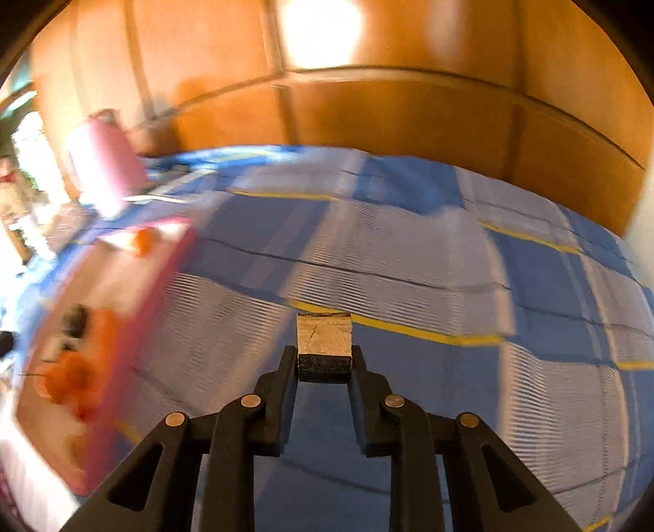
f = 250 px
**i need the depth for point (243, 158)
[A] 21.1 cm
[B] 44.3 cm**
B

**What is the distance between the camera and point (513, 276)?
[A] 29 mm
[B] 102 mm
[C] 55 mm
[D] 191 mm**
D

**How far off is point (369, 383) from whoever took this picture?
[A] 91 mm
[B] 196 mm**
A

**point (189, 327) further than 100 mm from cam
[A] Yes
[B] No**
A

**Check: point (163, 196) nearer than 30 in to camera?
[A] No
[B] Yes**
B

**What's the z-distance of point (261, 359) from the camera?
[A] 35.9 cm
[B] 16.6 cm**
B

